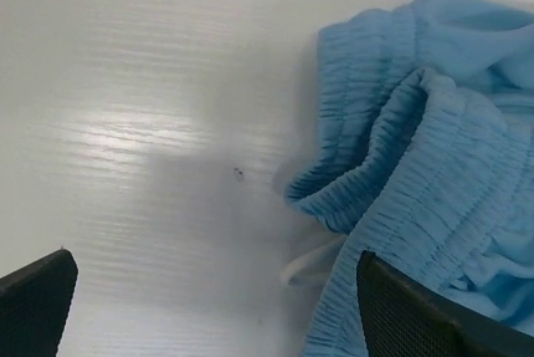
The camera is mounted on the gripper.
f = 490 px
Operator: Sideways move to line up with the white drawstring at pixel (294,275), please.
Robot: right 3.9 cm
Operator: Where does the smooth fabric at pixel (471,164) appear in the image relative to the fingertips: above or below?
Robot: above
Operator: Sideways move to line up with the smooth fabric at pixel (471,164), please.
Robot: right 10.2 cm
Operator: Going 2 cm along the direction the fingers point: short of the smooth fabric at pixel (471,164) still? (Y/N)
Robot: Y
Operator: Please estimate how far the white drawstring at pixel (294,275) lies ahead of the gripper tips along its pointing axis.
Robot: 5.6 cm
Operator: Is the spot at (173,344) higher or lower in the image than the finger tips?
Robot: lower
